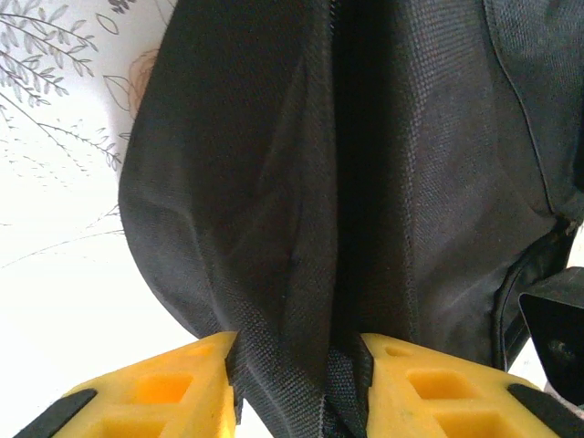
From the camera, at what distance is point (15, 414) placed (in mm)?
163

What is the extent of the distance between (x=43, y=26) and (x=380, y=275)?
15.5 cm

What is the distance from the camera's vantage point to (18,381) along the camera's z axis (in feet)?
0.525

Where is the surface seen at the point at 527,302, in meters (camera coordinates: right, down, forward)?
(0.078, 0.028, 0.118)

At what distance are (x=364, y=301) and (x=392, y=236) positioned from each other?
1.8 cm

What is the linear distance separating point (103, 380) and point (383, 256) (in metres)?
0.065

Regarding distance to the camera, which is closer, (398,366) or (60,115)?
(398,366)

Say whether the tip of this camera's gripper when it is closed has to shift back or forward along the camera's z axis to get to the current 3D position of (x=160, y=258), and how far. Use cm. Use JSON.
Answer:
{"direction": "forward", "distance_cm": 6.4}

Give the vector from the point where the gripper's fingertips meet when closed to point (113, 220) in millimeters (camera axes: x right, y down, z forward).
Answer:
(-87, -34, 73)

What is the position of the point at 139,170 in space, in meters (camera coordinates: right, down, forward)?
(-0.068, -0.021, 0.153)

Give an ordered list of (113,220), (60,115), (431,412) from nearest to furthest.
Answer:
(431,412), (60,115), (113,220)

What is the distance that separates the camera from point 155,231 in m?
0.154

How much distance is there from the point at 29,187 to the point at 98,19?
75mm

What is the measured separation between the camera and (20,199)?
0.145 meters

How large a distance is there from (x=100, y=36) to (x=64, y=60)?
18 millimetres

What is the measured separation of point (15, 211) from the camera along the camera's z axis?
0.475ft

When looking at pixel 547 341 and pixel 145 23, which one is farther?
pixel 145 23

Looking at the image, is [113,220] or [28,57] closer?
[28,57]

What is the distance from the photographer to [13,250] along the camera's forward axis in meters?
0.147

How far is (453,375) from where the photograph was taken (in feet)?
0.228

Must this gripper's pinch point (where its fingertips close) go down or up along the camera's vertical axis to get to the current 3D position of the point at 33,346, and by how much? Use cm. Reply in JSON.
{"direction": "down", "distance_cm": 2.3}

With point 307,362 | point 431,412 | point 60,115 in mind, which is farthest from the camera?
point 60,115

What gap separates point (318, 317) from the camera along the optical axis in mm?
80

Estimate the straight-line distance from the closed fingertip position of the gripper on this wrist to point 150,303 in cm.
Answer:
12.2

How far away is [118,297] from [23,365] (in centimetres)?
4.7

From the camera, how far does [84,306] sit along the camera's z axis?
0.168 meters

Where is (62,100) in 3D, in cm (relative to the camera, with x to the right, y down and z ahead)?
(-9.6, -4.9, 14.5)
